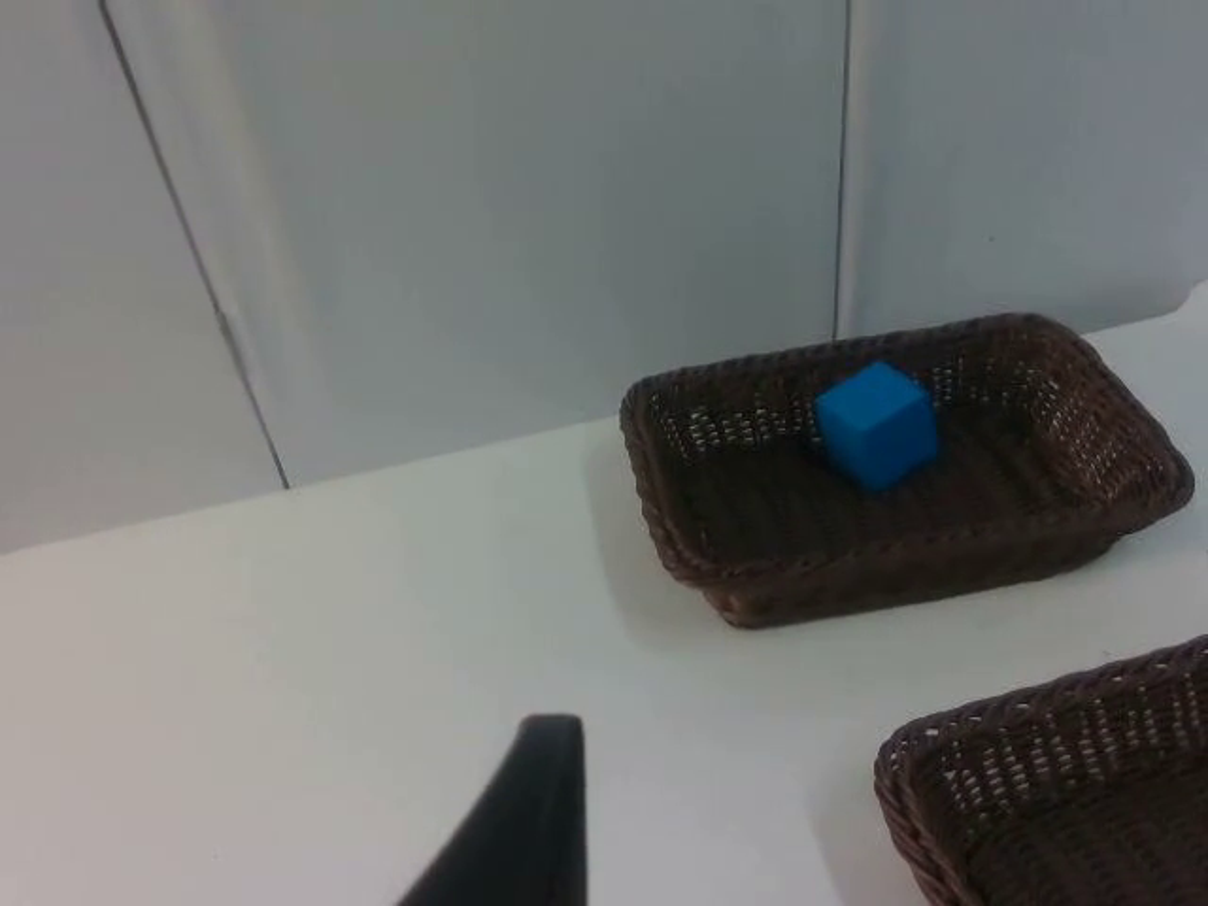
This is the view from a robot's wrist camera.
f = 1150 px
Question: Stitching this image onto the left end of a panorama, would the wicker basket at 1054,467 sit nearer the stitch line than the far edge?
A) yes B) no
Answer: A

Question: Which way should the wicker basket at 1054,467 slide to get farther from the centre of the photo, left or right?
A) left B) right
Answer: B

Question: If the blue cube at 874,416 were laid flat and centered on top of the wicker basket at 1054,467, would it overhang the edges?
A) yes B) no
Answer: B

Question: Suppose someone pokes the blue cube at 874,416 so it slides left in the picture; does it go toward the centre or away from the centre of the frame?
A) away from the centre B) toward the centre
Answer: B

